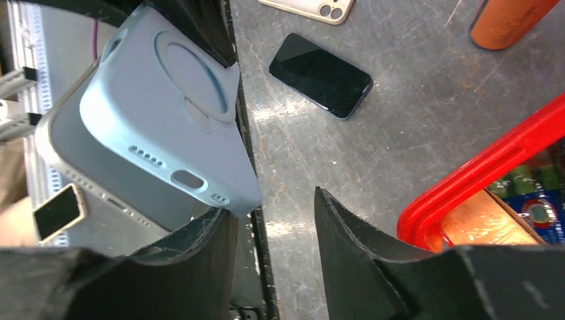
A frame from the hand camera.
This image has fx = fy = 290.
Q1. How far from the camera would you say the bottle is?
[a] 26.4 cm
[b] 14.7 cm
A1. a

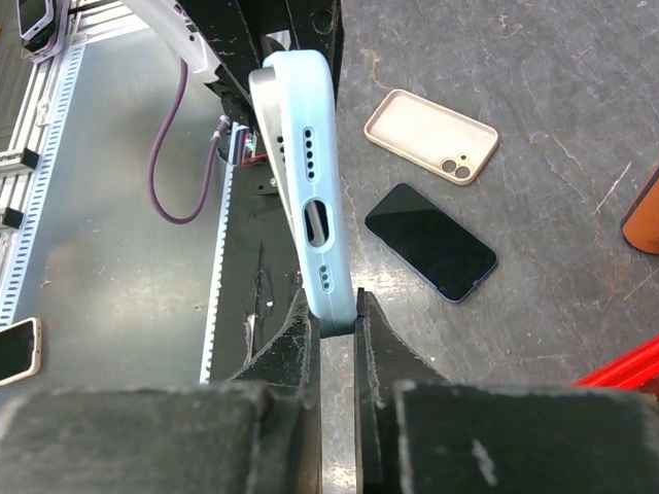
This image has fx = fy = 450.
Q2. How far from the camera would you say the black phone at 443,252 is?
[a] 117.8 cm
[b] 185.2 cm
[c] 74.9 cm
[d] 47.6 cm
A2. d

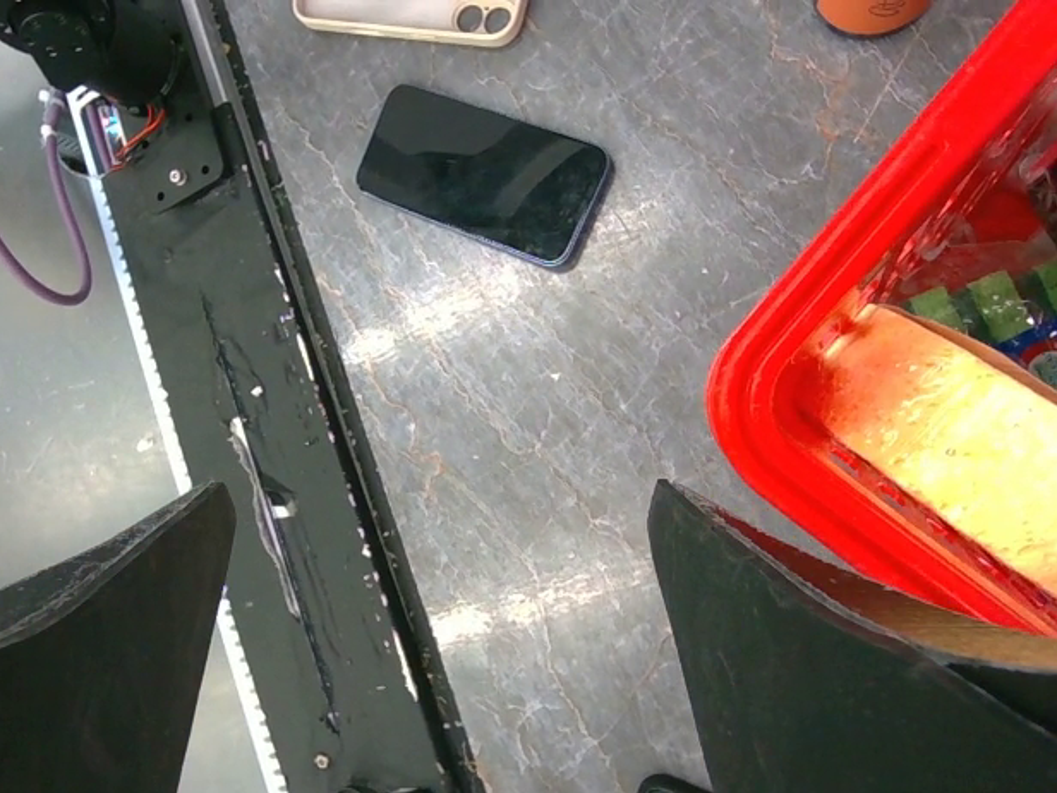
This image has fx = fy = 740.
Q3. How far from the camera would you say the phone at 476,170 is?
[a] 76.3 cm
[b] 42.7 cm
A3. b

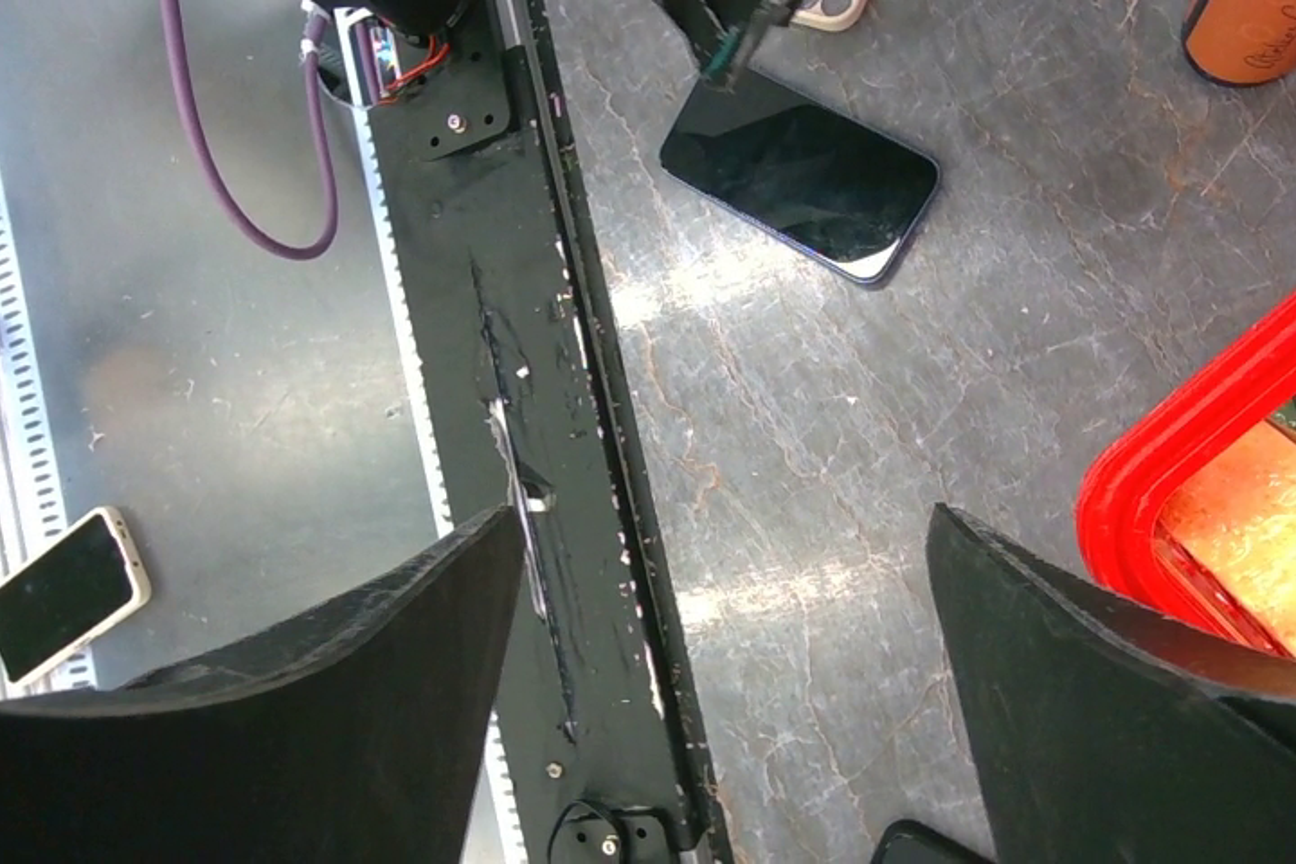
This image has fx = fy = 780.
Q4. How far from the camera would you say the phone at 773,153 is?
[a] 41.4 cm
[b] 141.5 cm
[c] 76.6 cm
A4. a

